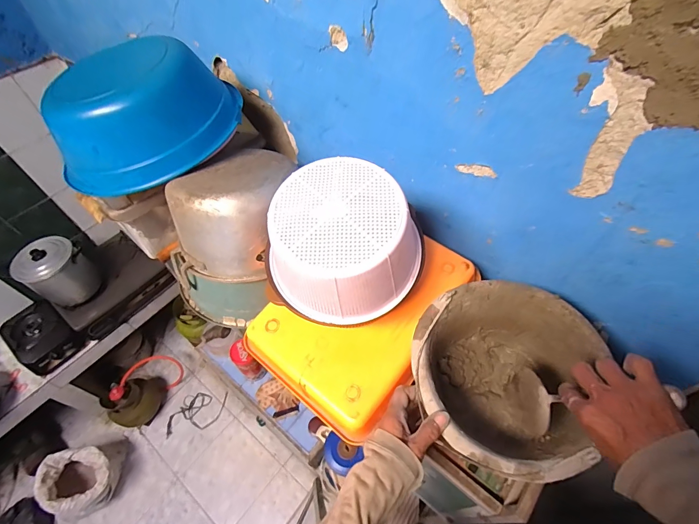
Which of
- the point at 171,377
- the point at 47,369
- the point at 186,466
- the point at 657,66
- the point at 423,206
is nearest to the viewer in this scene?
the point at 657,66

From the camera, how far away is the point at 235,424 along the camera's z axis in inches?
81.62

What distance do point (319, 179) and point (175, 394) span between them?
224.9cm

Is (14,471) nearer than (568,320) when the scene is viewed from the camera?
No

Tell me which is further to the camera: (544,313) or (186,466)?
(186,466)

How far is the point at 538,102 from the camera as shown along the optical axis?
0.422 meters

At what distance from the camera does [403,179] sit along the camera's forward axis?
0.644m

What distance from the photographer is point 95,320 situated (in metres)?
1.747

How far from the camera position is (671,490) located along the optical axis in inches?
11.27

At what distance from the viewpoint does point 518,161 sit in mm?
484

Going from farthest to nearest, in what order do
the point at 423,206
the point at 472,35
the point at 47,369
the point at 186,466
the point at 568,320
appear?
the point at 186,466 → the point at 47,369 → the point at 423,206 → the point at 568,320 → the point at 472,35

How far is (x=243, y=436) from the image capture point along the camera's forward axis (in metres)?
2.036

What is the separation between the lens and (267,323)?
22.20 inches

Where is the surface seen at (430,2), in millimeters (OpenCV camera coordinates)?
(98, -312, 424)

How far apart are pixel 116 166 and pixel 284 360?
40.5 cm

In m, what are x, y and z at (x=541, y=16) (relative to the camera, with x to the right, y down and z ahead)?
(0.202, -0.258, 0.371)

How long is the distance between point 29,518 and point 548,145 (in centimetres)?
276.0

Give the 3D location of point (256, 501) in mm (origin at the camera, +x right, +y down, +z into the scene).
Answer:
(-495, 1272, 1867)

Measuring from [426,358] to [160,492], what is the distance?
2.111 meters

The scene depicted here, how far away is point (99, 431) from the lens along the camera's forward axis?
208.5 centimetres

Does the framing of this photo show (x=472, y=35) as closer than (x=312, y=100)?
Yes

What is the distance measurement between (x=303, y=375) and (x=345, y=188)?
0.279m

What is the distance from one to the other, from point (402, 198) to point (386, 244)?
0.063 metres
